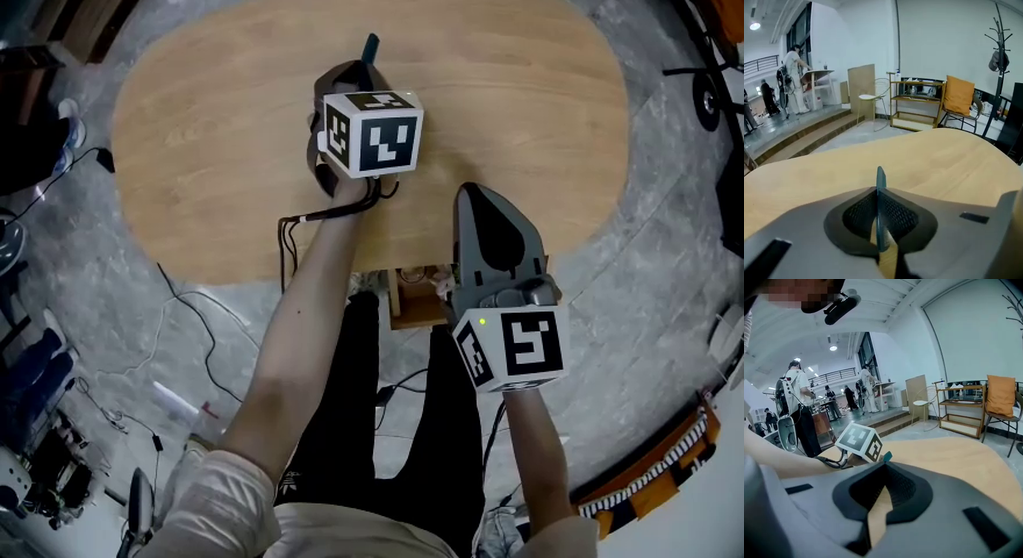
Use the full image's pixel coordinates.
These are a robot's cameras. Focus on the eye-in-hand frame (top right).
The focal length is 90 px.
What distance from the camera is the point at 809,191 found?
125 millimetres

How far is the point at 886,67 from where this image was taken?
127.0cm

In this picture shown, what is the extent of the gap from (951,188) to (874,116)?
171.3 centimetres

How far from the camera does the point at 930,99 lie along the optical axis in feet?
4.069

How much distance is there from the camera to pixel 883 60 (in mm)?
1225

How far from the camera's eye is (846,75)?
1.606 metres

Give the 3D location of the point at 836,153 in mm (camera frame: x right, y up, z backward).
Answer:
(-124, -37, -219)

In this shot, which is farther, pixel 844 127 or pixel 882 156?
pixel 844 127

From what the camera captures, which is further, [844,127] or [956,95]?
[844,127]

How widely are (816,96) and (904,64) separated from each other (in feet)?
5.846

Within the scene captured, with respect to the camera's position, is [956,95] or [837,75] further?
[837,75]

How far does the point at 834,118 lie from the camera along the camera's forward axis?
1.471 metres

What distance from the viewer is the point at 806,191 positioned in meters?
0.123

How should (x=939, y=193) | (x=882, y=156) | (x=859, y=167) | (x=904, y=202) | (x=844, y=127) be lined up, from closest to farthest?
(x=904, y=202) < (x=939, y=193) < (x=859, y=167) < (x=882, y=156) < (x=844, y=127)

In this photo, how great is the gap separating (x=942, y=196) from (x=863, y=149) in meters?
0.204

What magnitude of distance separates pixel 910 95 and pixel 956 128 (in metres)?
0.963

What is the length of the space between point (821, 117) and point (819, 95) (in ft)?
2.143

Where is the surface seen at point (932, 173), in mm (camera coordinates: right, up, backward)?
(101, -68, -171)

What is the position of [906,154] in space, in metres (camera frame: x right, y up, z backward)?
(0.057, -0.037, -0.219)

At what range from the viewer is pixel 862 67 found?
4.567ft

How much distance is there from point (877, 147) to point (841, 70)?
2.178 meters

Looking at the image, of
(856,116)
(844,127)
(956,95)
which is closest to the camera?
(956,95)

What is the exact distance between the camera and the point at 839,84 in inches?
68.82
